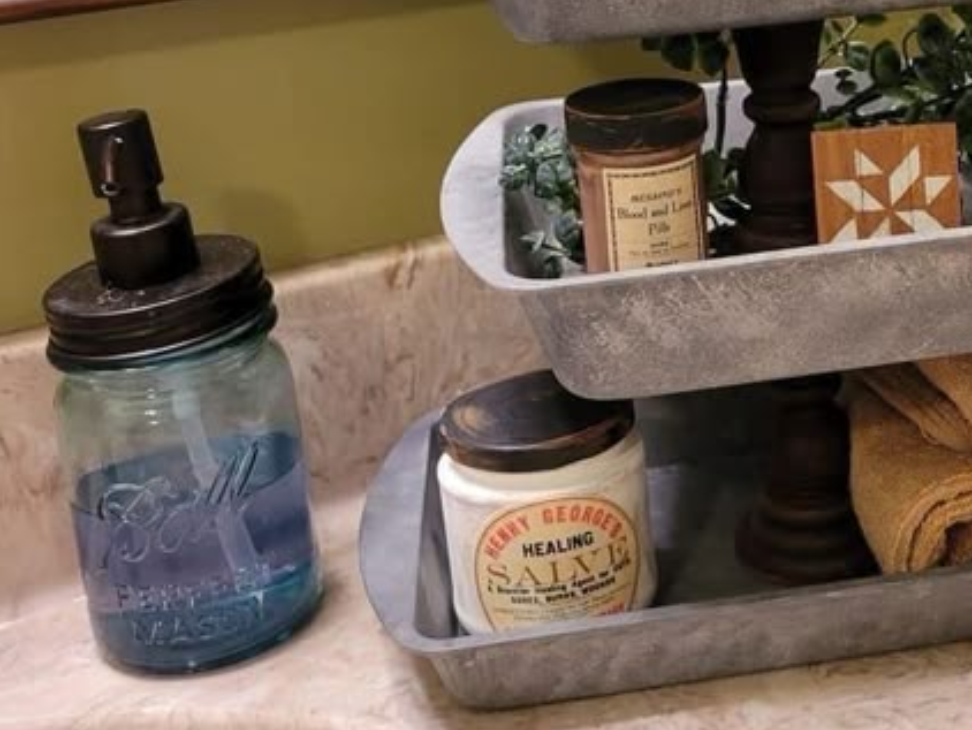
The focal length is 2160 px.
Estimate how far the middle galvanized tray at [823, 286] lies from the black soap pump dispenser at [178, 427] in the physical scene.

Looks like 0.220 m.

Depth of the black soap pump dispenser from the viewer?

The camera is 0.684 m from the black soap pump dispenser.

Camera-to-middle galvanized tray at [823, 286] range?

Around 0.617 m.

